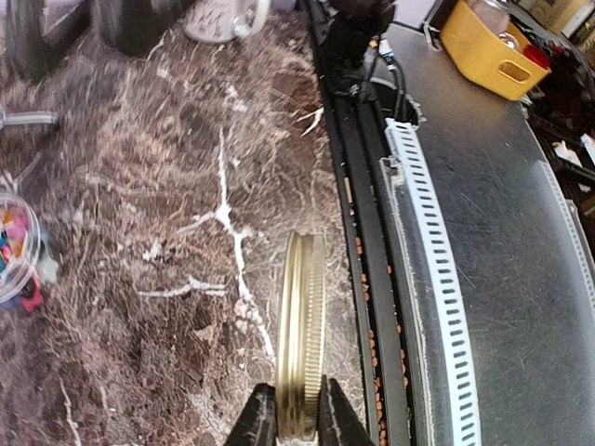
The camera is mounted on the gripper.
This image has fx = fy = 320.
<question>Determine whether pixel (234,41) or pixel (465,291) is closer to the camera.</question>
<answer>Pixel (465,291).</answer>
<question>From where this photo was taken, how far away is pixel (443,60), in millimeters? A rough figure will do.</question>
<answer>Approx. 531 mm.</answer>
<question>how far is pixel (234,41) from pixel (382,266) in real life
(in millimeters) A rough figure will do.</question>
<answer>Approx. 355 mm.</answer>
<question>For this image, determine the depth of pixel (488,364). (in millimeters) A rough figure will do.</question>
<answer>Approx. 267 mm.</answer>
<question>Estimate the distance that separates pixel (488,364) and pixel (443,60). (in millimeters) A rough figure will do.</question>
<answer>Approx. 552 mm.</answer>
